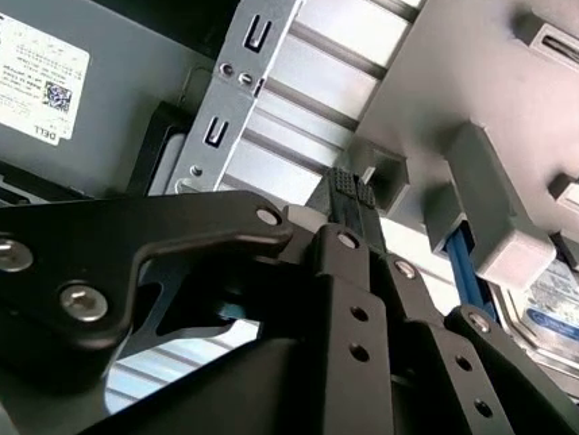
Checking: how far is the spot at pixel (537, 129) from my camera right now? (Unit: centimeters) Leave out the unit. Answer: 35.1
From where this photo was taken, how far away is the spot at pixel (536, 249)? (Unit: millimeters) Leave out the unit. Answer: 237
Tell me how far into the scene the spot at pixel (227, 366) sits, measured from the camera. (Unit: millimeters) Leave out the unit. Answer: 79
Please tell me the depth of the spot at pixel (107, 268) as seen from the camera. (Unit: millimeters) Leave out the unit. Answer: 81
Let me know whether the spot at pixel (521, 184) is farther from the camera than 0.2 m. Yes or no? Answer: Yes.
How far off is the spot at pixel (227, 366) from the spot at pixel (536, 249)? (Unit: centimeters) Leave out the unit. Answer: 20.0
